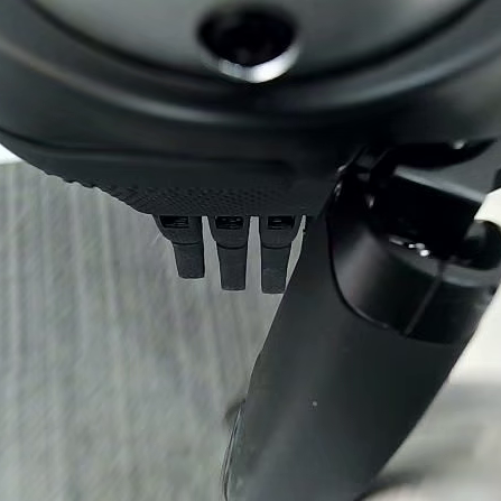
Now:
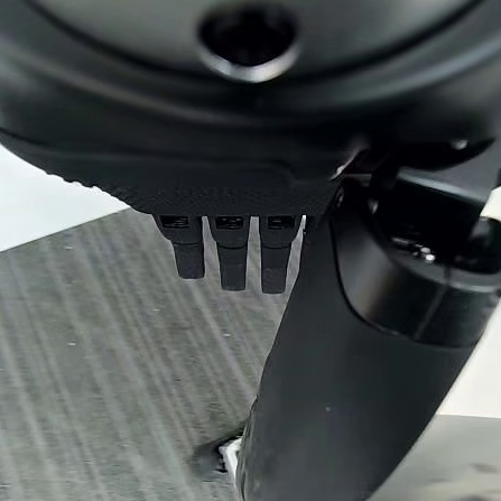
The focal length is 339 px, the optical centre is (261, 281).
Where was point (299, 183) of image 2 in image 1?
on the gripper
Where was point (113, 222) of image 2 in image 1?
hidden
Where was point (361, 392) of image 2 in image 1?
on the gripper
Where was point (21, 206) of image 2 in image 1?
hidden
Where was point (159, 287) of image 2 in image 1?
hidden
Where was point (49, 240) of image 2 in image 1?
hidden
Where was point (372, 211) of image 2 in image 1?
on the gripper
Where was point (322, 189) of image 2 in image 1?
on the gripper
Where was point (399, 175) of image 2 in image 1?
on the gripper
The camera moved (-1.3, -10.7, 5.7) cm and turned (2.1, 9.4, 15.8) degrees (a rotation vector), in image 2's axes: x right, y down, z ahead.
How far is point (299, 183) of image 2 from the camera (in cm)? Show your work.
Same point in image 1: it moves with the camera, so can't triangulate
Depth ≈ 6.6 cm
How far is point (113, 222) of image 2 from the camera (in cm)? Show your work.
Same point in image 1: hidden, so can't triangulate
Depth ≈ 62.2 cm
